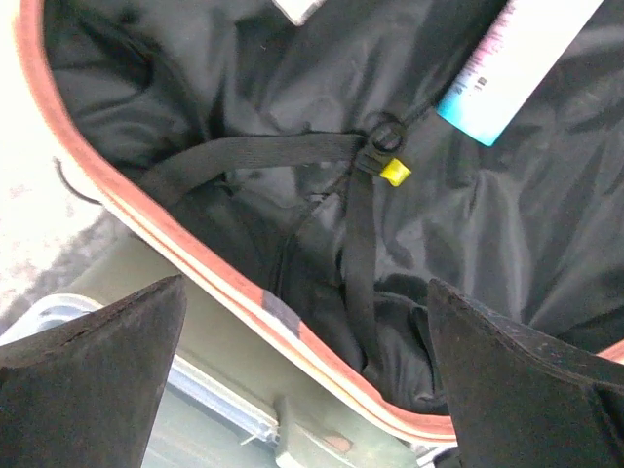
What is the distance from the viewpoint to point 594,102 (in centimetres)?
28.1

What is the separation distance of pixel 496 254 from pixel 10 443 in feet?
1.06

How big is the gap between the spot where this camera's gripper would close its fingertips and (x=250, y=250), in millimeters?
123

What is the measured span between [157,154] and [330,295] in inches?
5.91

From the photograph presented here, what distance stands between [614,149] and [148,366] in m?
0.33

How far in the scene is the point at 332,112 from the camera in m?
0.28

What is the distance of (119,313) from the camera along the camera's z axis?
106mm

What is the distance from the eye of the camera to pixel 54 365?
0.08 m

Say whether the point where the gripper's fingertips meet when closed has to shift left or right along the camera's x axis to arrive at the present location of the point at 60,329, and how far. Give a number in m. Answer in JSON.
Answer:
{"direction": "left", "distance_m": 0.055}

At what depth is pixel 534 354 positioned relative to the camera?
0.264ft

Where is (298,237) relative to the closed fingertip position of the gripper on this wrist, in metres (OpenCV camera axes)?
(-0.007, -0.016, 0.173)

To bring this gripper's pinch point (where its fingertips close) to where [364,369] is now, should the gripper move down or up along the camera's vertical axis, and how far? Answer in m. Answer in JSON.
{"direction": "down", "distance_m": 0.076}

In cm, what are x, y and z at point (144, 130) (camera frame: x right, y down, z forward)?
(-9.4, -5.8, 23.8)

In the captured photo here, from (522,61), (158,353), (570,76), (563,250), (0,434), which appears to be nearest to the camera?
(0,434)

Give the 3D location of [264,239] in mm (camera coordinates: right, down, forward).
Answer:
(-33, 4, 294)

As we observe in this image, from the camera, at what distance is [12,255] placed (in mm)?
347

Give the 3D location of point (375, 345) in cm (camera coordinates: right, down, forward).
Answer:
(4.9, 8.5, 31.8)

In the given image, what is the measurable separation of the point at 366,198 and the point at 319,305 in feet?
0.29

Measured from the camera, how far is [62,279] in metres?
0.36

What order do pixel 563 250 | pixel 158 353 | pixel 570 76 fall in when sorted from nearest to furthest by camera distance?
pixel 158 353 → pixel 570 76 → pixel 563 250

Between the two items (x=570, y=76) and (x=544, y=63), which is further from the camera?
(x=570, y=76)

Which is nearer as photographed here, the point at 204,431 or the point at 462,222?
the point at 204,431

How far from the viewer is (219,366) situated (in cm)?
29.0

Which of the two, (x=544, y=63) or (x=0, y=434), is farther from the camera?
(x=544, y=63)

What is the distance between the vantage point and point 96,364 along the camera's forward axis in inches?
3.62

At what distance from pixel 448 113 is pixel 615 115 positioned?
0.12 m

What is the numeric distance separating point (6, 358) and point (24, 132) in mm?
283
